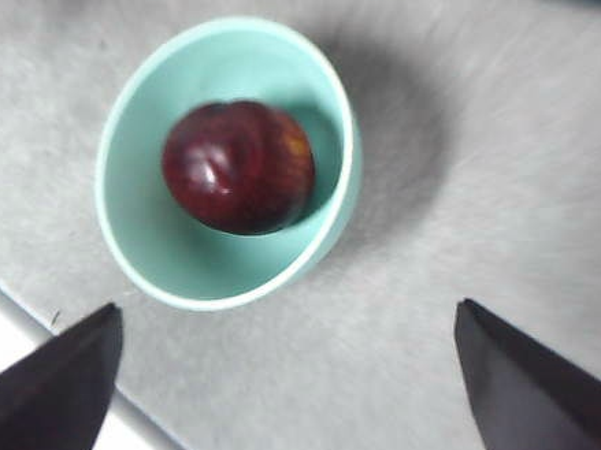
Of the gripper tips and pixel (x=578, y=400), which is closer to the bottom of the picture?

pixel (x=578, y=400)

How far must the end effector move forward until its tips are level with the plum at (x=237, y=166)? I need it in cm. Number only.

12.2

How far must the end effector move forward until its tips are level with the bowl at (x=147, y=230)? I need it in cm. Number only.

14.4

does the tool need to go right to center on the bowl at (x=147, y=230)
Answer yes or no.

no

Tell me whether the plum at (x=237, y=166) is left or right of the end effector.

left

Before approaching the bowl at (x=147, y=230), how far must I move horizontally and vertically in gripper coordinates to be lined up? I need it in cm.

left by 6.3, down by 5.1

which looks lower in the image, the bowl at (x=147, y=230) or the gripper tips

the gripper tips

